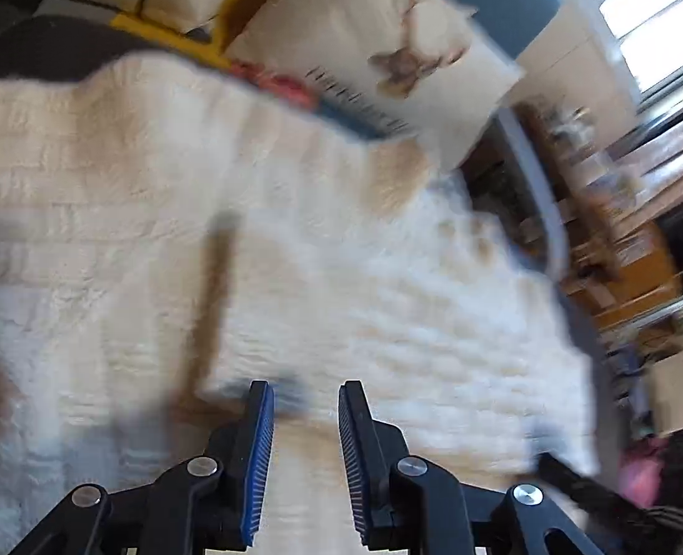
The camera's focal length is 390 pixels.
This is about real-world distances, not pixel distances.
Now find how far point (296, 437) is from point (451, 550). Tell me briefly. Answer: Point (451, 550) and point (296, 437) sit about 3.6 inches from each other.
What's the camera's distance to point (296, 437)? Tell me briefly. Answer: From the lens, point (296, 437) is about 5.2 inches away.
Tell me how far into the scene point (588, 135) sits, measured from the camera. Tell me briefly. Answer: The range from the camera to point (588, 135) is 47.3 inches.
